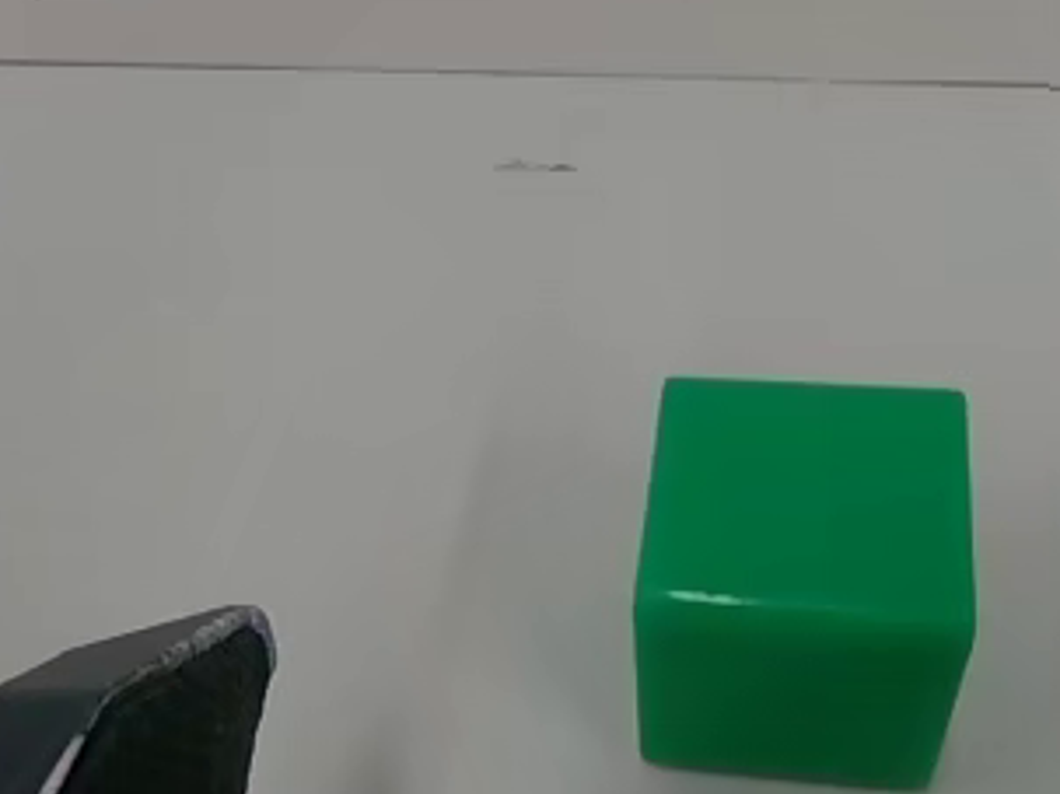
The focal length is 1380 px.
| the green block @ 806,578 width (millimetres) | 28 |
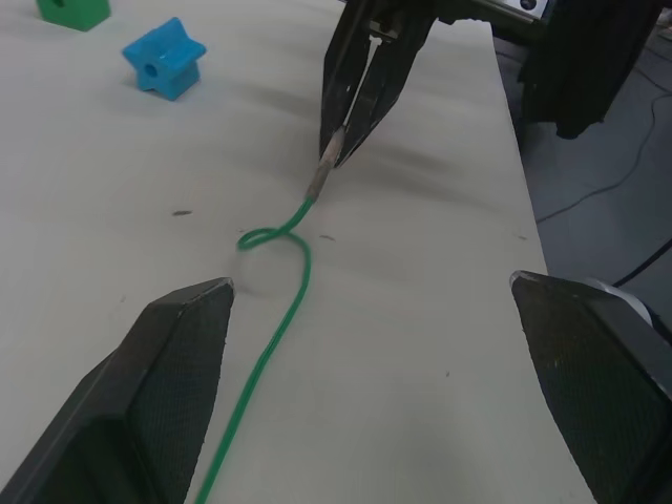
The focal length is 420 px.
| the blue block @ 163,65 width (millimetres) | 38 |
